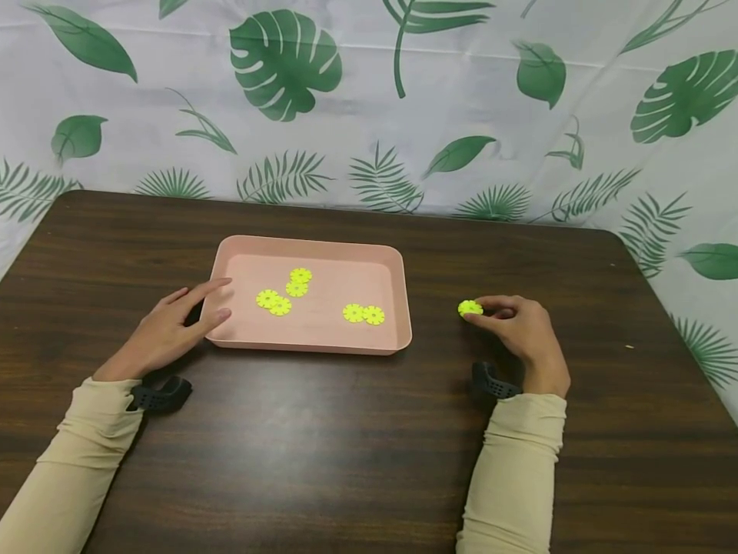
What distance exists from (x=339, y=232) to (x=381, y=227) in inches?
3.40

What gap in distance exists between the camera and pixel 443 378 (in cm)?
50.4

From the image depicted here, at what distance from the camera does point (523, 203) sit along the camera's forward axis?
74.2 cm

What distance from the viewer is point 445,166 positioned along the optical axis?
0.652 m

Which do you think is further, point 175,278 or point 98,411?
point 175,278

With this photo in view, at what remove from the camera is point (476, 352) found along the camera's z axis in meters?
0.546

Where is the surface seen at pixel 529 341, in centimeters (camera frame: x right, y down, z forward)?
(19.2, 8.6, 46.7)

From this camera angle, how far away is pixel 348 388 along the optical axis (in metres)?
0.469

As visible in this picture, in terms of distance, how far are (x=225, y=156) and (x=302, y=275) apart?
249 mm

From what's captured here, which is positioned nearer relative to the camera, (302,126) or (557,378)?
(557,378)

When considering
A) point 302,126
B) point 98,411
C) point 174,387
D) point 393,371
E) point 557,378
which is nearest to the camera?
point 98,411

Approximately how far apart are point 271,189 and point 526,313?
45.5cm

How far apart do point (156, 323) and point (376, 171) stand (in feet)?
1.422

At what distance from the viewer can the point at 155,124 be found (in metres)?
0.517

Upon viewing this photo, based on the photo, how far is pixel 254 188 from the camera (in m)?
0.624

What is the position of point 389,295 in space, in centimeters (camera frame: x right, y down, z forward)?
(3.0, 3.1, 56.5)

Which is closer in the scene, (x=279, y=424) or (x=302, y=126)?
(x=279, y=424)

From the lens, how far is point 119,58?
0.442 m

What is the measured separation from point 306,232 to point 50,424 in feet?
1.438

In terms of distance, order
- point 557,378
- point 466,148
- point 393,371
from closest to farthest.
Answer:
point 557,378, point 393,371, point 466,148

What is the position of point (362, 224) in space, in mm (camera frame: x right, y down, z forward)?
(-13, -108, 686)

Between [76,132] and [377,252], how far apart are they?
498mm

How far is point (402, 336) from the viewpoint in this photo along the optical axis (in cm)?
52.6
